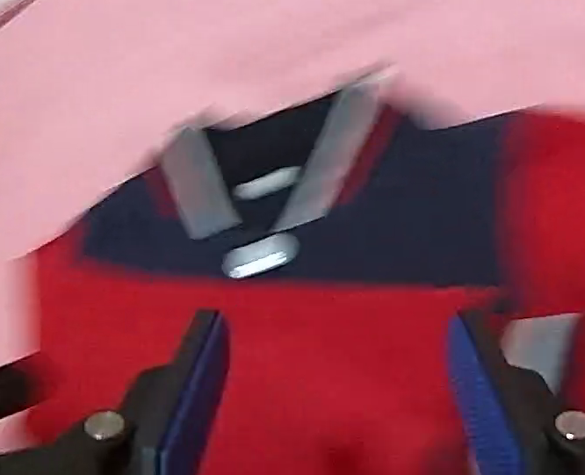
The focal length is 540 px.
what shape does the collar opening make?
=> It makes a V shape.
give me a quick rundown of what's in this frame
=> A blurry close-up of a red and navy garment with a grey-edged collar lying on pink fabric, with two dark gripper fingers at the bottom.
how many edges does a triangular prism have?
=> A triangular prism has 9 edges.
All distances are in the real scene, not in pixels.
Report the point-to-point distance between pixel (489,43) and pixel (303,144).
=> 10.8 cm
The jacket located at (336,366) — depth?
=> 20.0 cm
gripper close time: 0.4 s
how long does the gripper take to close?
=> The gripper takes 0.4 s to close.
